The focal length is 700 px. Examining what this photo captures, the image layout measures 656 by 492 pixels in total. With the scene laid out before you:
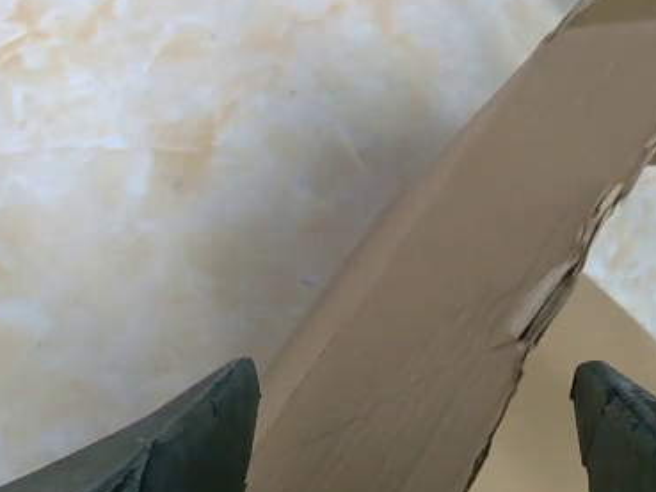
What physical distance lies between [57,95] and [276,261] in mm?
133

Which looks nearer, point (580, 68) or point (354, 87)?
point (580, 68)

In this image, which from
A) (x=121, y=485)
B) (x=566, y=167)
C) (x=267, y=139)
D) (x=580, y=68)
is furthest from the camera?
(x=267, y=139)

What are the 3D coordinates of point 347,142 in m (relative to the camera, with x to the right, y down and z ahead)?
(0.012, -0.059, 0.407)

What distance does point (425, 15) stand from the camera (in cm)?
45.3

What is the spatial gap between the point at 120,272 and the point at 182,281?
0.029 m

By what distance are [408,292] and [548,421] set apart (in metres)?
0.259

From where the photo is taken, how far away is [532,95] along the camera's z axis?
21.0cm

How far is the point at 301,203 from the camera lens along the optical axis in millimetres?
387

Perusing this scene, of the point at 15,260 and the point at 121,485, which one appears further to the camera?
the point at 15,260

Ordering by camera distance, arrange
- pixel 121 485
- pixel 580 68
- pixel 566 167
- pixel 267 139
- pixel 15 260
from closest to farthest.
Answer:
pixel 121 485, pixel 566 167, pixel 580 68, pixel 15 260, pixel 267 139

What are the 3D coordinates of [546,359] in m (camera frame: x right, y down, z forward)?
(0.133, 0.069, 0.408)

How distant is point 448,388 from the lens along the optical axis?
157 millimetres

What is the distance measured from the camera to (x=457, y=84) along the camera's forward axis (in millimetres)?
446

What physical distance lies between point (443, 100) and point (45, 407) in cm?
28.3

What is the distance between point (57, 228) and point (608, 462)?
0.951 feet

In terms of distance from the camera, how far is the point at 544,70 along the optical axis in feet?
0.709

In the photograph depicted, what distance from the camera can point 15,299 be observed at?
329 mm

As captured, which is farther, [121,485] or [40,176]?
[40,176]

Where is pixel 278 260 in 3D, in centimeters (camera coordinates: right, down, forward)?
(-2.5, 0.8, 37.3)

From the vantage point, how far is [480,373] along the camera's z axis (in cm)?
15.5

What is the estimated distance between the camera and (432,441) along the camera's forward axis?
0.495 ft

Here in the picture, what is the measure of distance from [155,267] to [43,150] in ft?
0.247
